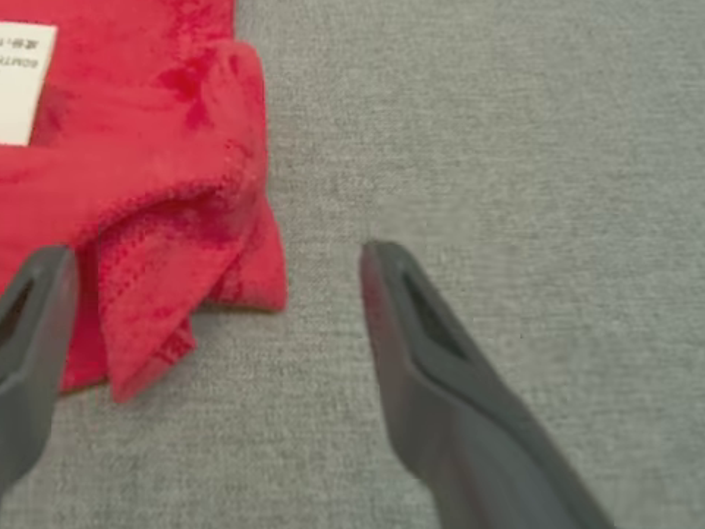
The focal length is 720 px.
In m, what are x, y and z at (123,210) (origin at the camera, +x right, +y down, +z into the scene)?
(-0.045, -0.011, 0.139)

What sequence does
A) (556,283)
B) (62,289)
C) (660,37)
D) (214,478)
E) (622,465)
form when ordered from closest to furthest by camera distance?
(62,289)
(214,478)
(622,465)
(556,283)
(660,37)

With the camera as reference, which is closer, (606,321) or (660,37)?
(606,321)

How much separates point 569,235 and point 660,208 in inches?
1.17

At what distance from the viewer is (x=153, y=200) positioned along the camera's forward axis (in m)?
0.142

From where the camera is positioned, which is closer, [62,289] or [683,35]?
[62,289]

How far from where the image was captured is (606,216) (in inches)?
8.12

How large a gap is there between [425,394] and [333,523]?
0.073 metres

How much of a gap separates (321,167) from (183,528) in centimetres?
9.8

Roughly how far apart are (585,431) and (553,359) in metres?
0.017

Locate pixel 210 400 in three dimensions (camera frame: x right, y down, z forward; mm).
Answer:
(-30, 29, 155)

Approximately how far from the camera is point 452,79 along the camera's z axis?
0.226m

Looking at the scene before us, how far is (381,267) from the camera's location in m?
0.104

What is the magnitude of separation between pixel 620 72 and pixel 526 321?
10.5 cm

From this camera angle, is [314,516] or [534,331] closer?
[314,516]

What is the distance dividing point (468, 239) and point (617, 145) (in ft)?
0.201

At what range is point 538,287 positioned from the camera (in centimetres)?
18.9

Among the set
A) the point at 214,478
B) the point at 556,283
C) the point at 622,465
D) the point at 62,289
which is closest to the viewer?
the point at 62,289

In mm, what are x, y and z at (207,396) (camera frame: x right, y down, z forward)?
(-31, 29, 156)

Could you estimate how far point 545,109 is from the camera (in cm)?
22.7

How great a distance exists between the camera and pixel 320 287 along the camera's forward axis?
0.577ft

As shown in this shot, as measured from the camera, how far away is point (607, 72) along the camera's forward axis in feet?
0.796

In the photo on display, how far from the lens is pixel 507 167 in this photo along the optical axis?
21.0 cm
